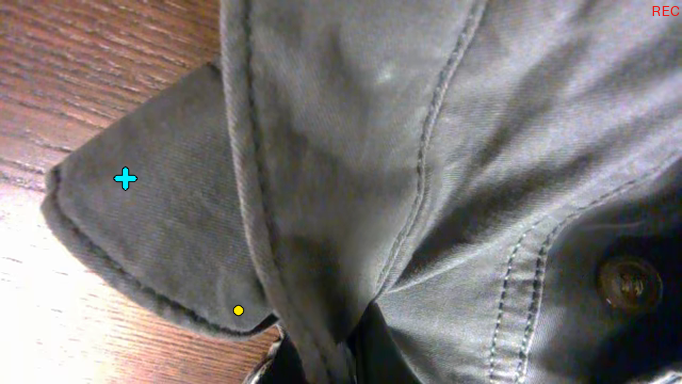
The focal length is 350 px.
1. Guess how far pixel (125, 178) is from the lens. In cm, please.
approx. 7.6 cm
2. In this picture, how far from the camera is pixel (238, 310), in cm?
approx. 8.4 cm
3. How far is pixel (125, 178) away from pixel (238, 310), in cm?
approx. 4.0 cm
